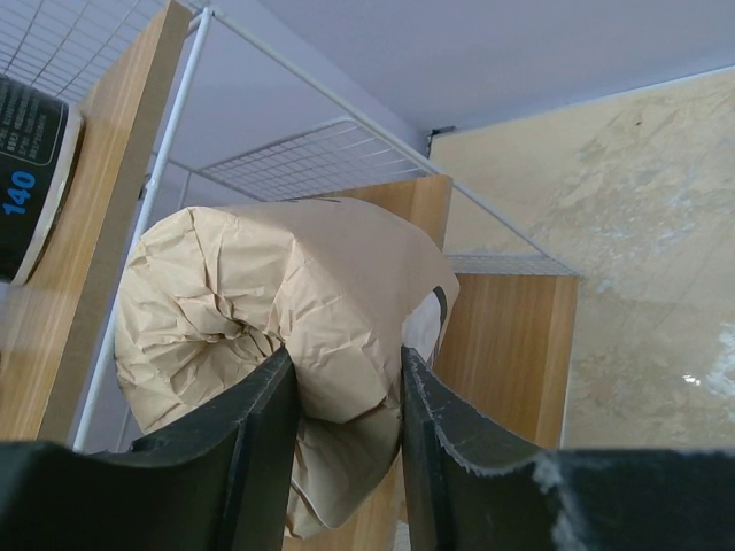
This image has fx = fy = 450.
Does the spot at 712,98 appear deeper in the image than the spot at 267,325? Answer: yes
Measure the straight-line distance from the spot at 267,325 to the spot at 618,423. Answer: ~37.5 cm
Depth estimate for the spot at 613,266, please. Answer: ~42.9 cm
